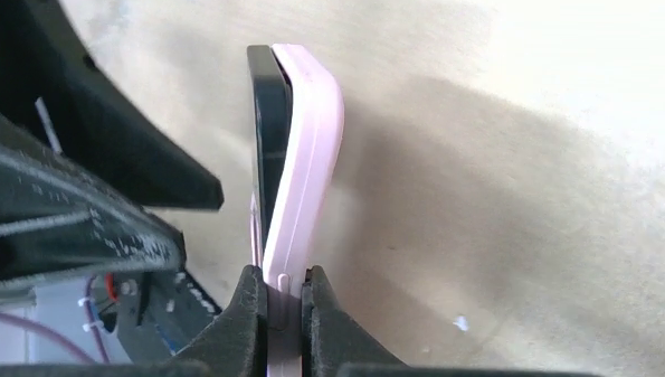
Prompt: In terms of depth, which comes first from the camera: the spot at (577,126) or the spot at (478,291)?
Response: spot at (577,126)

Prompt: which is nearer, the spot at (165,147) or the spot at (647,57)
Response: spot at (647,57)

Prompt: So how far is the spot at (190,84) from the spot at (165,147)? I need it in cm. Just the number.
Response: 12.4

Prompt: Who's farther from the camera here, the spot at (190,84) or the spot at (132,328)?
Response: spot at (132,328)

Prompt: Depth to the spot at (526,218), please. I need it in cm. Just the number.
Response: 16.0

